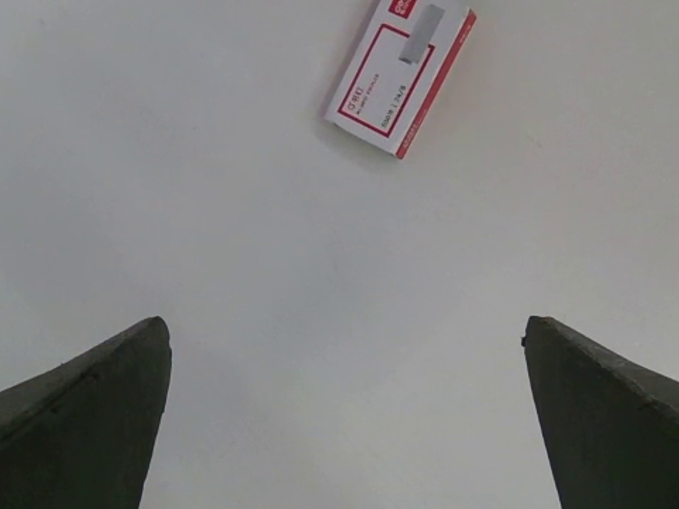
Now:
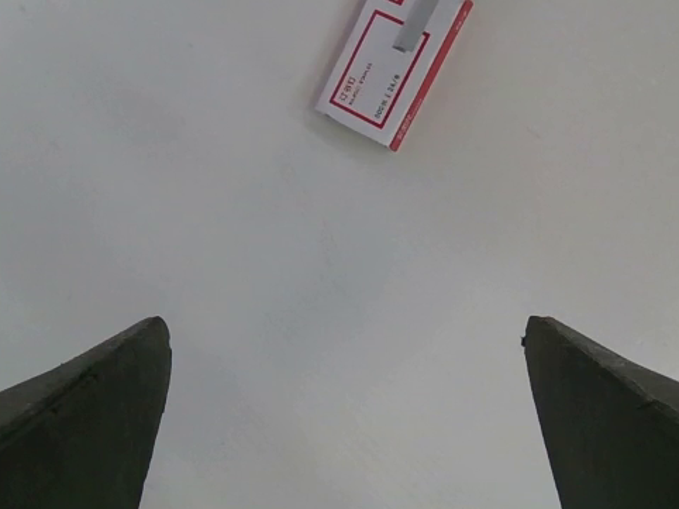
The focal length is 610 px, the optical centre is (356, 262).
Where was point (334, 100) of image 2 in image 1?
[342, 110]
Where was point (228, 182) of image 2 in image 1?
[239, 189]
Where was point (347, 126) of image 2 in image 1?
[354, 134]
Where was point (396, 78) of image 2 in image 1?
[402, 89]
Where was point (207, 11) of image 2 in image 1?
[220, 25]
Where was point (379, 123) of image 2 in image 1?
[386, 132]
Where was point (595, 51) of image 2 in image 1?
[594, 63]
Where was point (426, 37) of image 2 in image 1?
[431, 49]
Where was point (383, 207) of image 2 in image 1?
[390, 214]
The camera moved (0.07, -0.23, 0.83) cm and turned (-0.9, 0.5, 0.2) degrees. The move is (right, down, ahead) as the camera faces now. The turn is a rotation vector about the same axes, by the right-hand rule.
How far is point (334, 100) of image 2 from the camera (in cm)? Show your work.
Match in image 1: (342, 110)
Lens distortion: small
With the camera's turn undone = (342, 110) rotated by (0.9, -0.5, -0.2) degrees = (336, 100)
Shift in x = 336 - 334 = 2 px, too small to triangulate
Depth ≈ 26.4 cm
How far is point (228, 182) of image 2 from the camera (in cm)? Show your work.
Match in image 1: (239, 189)
Lens distortion: small
With the camera's turn undone = (239, 189) rotated by (0.9, -0.5, -0.2) degrees = (233, 180)
Shift in x = 233 - 228 = 5 px, too small to triangulate
Depth ≈ 28.6 cm
